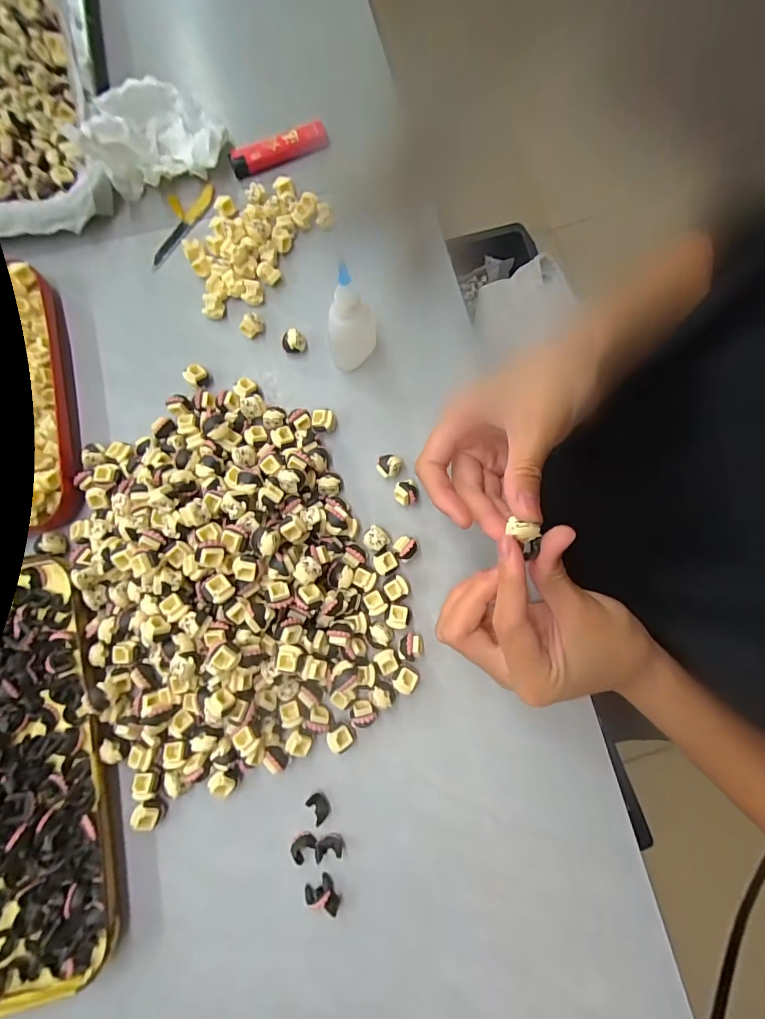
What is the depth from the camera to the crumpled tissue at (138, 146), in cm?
31.4
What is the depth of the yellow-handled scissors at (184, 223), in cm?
32.7
